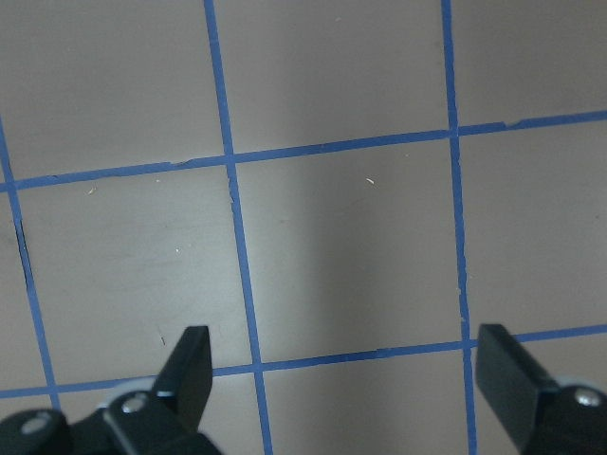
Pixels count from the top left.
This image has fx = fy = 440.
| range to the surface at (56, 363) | 20.1 inches |
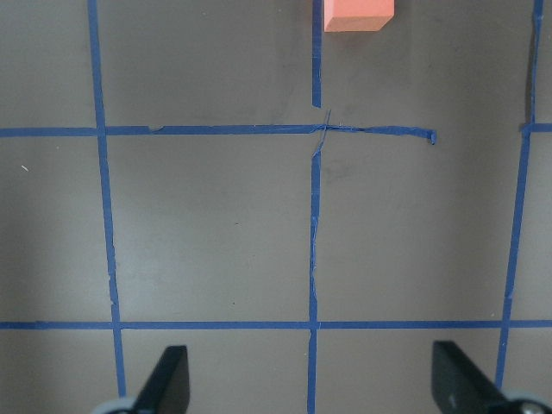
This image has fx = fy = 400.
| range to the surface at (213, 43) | 17.2 inches |
